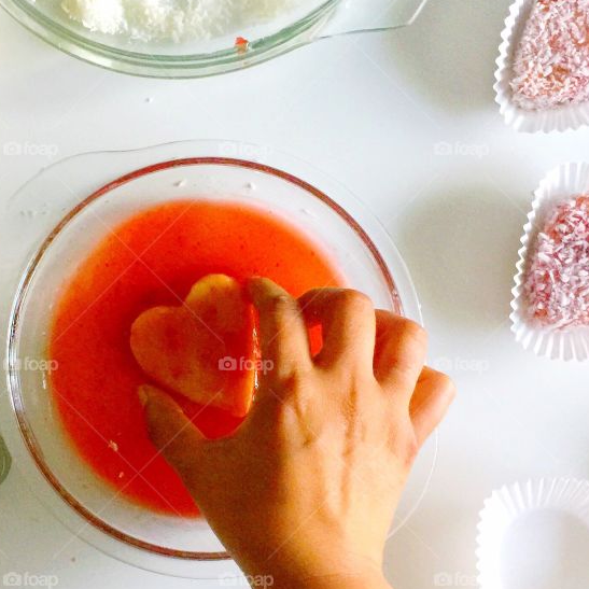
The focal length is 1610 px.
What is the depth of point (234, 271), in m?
0.721
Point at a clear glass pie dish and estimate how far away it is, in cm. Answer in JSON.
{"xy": [60, 249], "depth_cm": 72.3}
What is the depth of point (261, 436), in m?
0.644
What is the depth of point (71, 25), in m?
0.725
